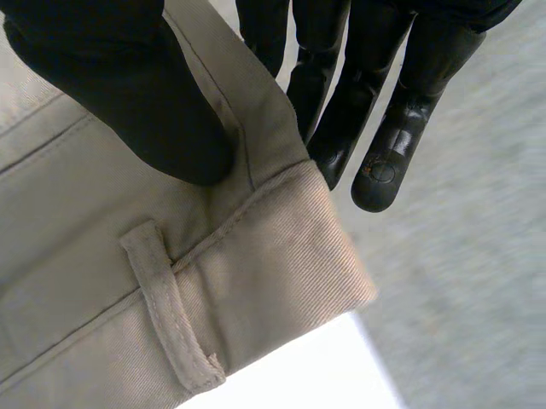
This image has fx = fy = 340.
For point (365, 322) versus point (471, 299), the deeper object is point (365, 322).
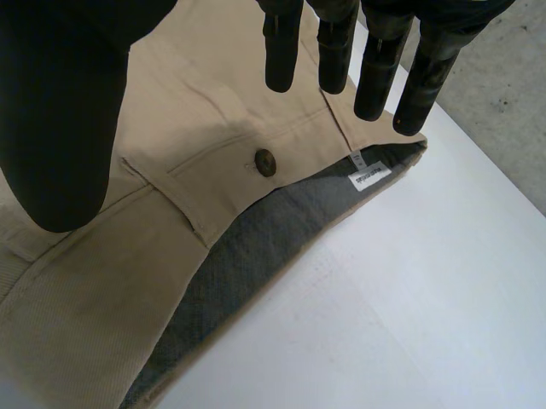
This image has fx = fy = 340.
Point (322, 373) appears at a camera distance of 17.1 centimeters.
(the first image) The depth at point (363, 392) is 57.5 centimeters.
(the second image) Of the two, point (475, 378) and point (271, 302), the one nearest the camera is point (271, 302).
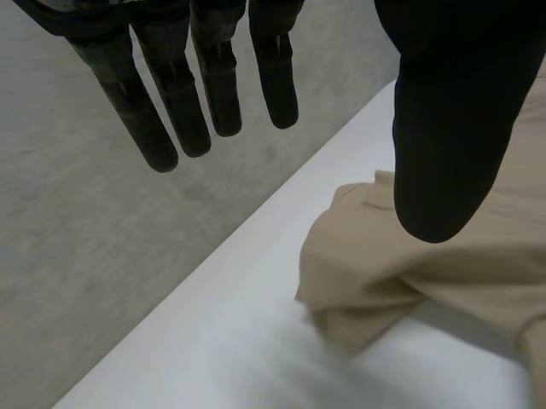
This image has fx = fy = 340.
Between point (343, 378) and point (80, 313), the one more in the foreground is point (343, 378).
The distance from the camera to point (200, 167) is 63.7 centimeters.
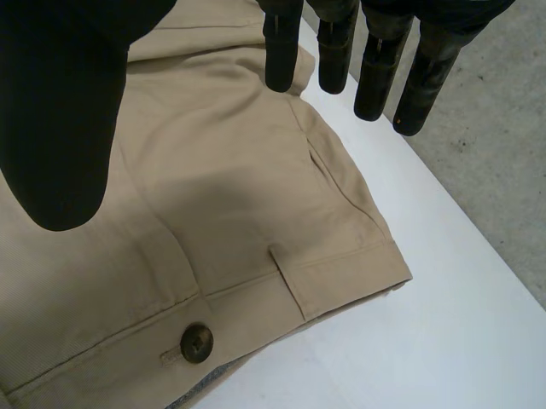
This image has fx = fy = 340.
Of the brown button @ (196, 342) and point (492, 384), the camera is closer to the brown button @ (196, 342).
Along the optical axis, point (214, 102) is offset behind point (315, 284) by 4.4 centimeters.
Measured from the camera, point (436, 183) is 65.4 centimeters away.
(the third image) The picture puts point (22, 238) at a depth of 49.3 centimeters.
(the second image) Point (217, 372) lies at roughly 14.5 centimeters from the camera.
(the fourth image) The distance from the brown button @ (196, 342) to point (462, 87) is 65.1 centimeters.
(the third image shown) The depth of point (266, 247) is 51.6 centimeters.
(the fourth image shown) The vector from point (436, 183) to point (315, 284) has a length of 49.4 centimeters.
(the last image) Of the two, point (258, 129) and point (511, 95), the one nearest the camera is point (258, 129).
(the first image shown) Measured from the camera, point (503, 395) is 58.2 centimeters away.
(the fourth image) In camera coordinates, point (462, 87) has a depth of 61.5 centimeters.
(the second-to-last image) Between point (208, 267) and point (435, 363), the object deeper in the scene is point (208, 267).
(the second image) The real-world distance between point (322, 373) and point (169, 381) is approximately 7.8 centimeters.
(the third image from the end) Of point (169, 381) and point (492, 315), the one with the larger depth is point (492, 315).
